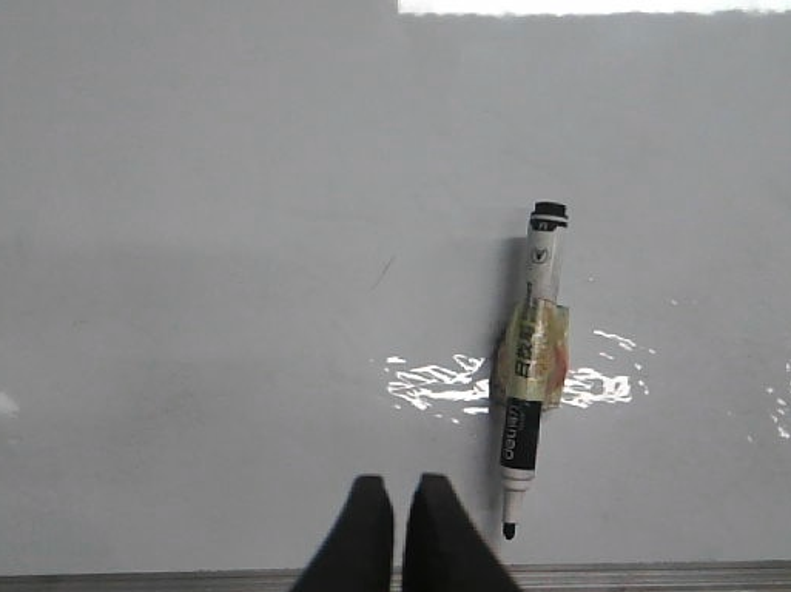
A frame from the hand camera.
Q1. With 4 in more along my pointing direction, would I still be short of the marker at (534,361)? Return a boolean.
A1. true

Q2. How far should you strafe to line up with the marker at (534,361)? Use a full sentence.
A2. Centering the tool tip on the marker at (534,361) calls for a sideways translation of 2.1 in right.

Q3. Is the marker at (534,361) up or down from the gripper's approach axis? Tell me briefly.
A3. It's down.

